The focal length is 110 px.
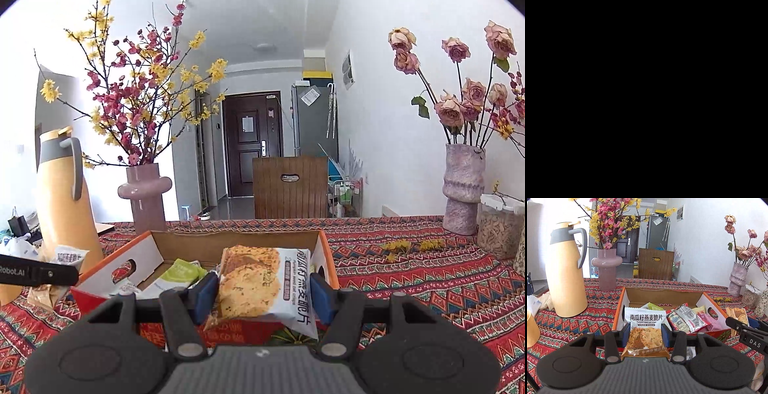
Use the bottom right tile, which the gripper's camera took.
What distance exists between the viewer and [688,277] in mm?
1703

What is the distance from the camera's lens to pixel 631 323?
15.9 cm

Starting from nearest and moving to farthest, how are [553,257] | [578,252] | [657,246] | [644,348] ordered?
1. [644,348]
2. [553,257]
3. [578,252]
4. [657,246]

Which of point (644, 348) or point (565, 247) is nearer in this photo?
point (644, 348)

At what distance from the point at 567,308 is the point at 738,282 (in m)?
0.945

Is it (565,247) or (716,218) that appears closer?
(565,247)

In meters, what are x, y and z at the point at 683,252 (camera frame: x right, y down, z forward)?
(0.688, -0.834, 1.849)

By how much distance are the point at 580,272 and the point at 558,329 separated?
19.8 centimetres

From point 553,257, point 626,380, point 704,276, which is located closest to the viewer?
point 626,380

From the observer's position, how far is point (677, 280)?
7.146 ft

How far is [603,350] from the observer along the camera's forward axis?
0.236 m

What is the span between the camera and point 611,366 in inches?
2.04

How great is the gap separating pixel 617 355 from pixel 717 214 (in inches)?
59.51

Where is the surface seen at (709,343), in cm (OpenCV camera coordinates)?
(5.4, 3.9, 8.0)

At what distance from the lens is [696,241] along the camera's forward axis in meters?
1.396

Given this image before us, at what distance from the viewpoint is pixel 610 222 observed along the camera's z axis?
1.031 ft

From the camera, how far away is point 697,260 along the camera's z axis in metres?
1.418

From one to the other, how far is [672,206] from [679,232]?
3.681ft

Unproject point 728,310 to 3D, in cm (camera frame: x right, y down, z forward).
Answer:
(16.9, 2.5, 18.4)

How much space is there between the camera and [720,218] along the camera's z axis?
30.88 inches

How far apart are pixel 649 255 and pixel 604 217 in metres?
0.910

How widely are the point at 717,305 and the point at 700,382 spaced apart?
37.4cm

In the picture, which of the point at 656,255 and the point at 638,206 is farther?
the point at 656,255
